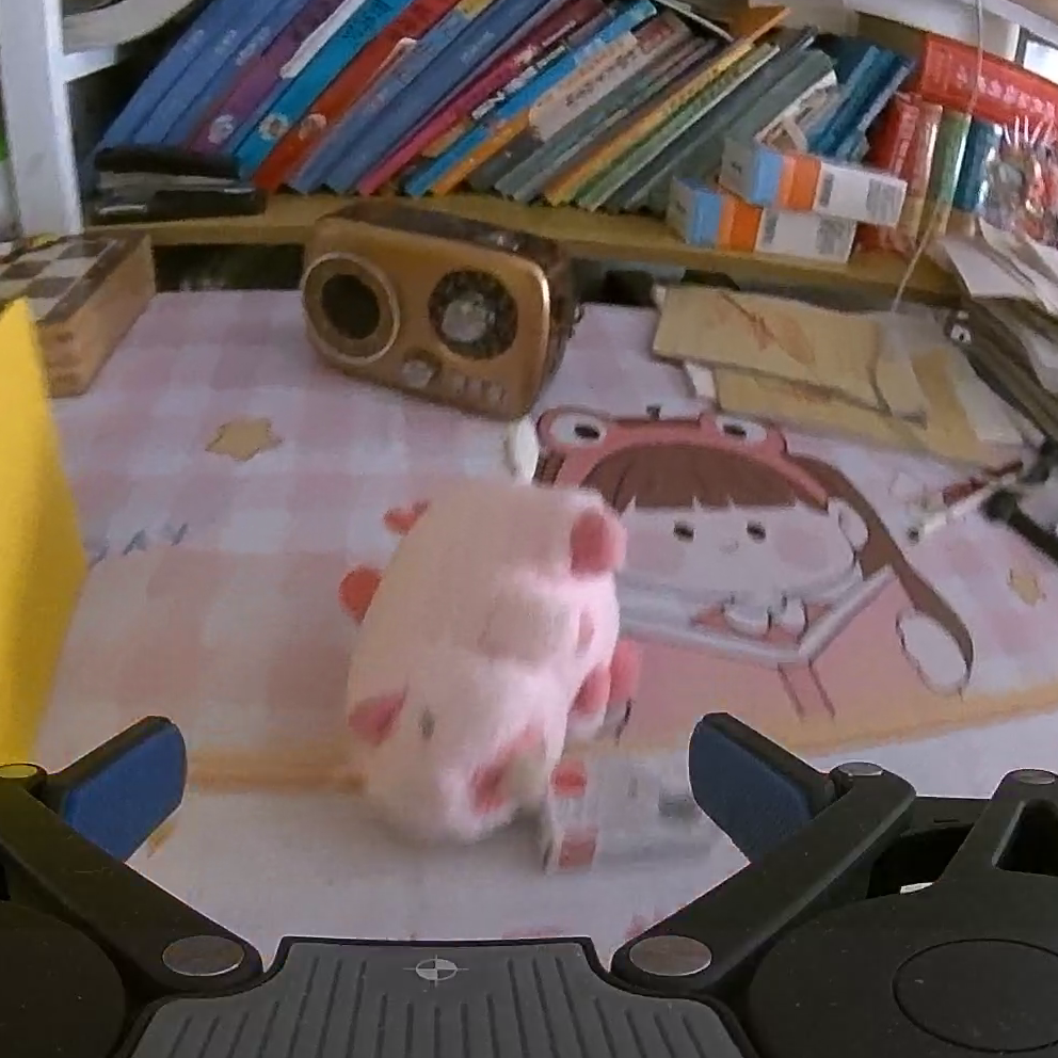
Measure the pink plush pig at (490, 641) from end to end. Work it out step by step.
True size ≈ 9.7 cm
Endpoints: (487, 479), (494, 831)
Apparent size = √((494 − 487)² + (831 − 479)²) = 352 px
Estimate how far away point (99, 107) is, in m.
0.488
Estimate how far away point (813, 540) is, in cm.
33.4
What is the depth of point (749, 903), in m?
0.066
